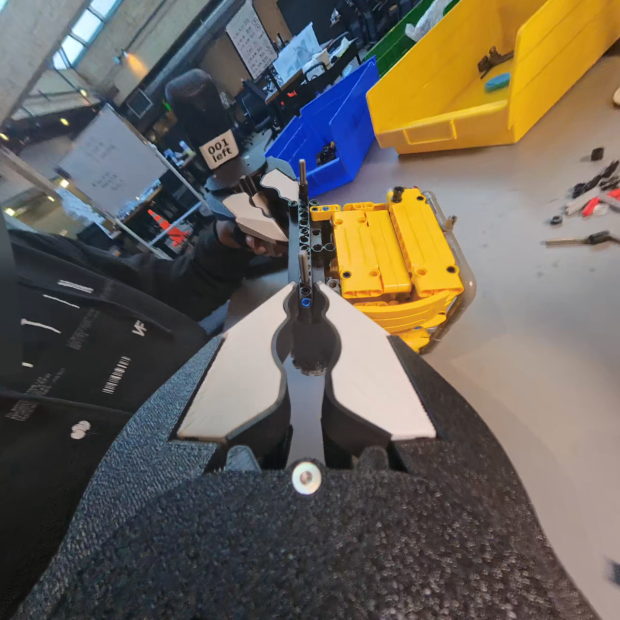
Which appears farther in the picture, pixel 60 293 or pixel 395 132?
pixel 395 132

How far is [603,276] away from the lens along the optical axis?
0.171m

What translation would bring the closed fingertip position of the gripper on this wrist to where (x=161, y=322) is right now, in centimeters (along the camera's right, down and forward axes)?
(-20.2, 3.1, 20.1)

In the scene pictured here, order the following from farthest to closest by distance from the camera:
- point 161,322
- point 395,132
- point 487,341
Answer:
point 395,132
point 161,322
point 487,341

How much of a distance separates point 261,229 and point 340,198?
0.286m

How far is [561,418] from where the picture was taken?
0.143 metres

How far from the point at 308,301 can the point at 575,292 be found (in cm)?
18.3

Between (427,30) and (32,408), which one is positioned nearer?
(32,408)

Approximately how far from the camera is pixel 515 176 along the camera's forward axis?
0.265 m

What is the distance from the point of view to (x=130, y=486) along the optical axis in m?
0.054

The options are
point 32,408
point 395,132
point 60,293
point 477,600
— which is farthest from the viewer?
point 395,132

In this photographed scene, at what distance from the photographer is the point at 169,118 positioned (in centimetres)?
499.0

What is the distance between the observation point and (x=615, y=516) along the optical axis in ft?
0.379

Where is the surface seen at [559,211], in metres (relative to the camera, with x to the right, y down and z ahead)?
(0.207, -0.082, 0.216)

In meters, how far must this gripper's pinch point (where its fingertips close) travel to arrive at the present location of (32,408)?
0.255

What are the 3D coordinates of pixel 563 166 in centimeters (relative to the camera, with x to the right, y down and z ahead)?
(23.3, -13.2, 24.0)

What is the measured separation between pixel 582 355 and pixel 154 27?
7.856 m

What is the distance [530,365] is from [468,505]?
158mm

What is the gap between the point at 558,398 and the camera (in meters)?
0.148

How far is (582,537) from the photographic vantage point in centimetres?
11.7

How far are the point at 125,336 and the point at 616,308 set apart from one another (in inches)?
16.85

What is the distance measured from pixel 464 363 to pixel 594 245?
0.408 ft

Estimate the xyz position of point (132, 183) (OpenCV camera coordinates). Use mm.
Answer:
(-1754, -1253, 2572)

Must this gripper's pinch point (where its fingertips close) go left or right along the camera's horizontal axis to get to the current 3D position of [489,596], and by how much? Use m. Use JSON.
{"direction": "right", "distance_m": 0.026}

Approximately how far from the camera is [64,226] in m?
4.046

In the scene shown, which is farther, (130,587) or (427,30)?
(427,30)

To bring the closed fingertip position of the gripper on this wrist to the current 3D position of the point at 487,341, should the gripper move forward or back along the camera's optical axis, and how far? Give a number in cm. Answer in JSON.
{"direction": "forward", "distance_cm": 3.5}
